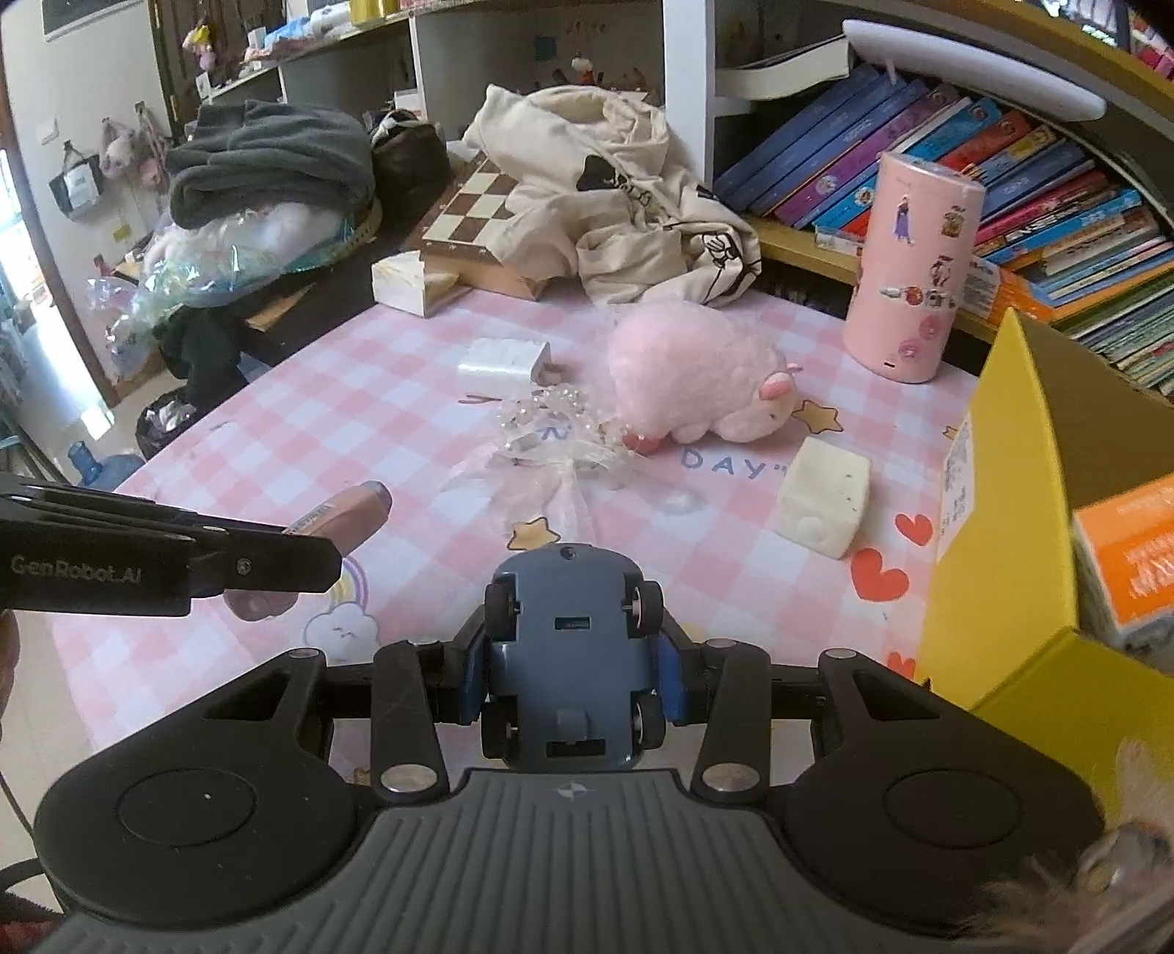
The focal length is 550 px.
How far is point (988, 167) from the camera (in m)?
0.32
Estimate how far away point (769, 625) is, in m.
0.23
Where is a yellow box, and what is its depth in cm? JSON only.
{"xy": [1000, 581], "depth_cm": 14.8}
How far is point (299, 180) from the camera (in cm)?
42.0
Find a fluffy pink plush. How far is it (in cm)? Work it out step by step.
Location: (690, 372)
Edges: (697, 304), (710, 430)
Span in pixels = sqrt((710 - 697)**2 + (430 - 304)**2) = 127 px
Real span ~ 7.0 cm
Depth = focal length * real span / span in pixels = 550 * 7.0 / 127 = 30.3 cm
